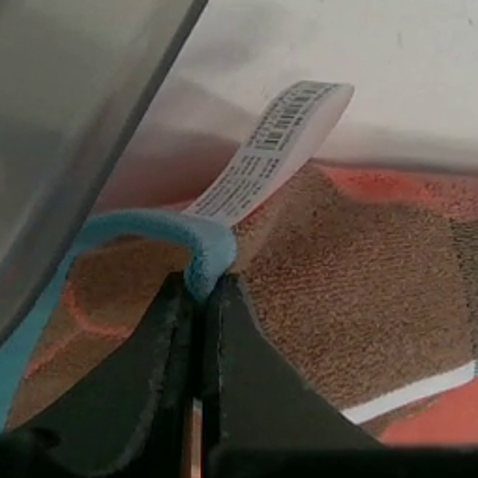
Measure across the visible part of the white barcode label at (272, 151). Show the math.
Actual span ≈ 1.3 cm
Endpoints: (252, 135), (294, 169)
Span in pixels = √((294 - 252)² + (169 - 135)²) = 54 px
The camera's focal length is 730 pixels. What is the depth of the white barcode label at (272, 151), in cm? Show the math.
Distance = focal length × actual span / span in pixels = 730 × 1.3 / 54 = 17.6 cm
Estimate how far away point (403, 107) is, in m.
0.230
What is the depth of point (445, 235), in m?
0.225
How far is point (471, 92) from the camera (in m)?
0.244
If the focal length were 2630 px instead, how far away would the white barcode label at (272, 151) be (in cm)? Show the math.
Distance = focal length × actual span / span in pixels = 2630 × 1.3 / 54 = 63.3 cm
